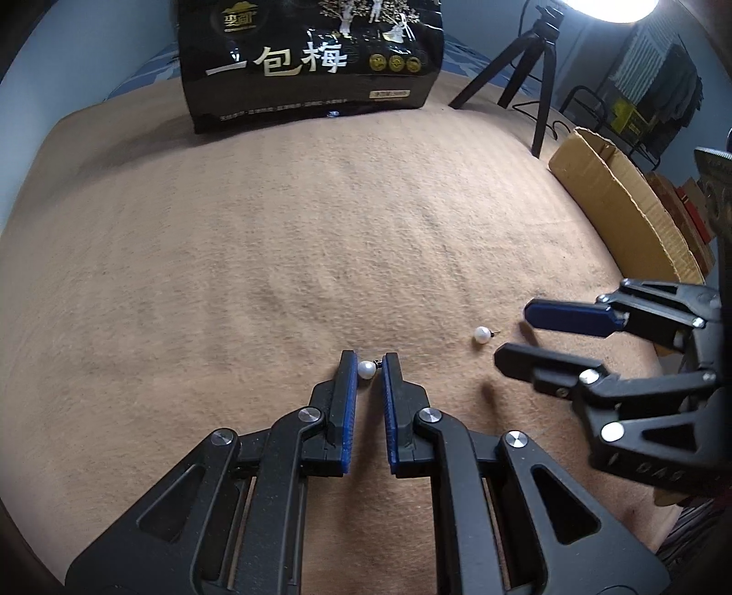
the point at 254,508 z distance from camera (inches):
1.7
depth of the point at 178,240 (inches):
5.3
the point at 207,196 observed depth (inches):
6.0
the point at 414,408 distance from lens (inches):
3.4
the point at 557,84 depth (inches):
51.0
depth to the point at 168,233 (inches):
5.3
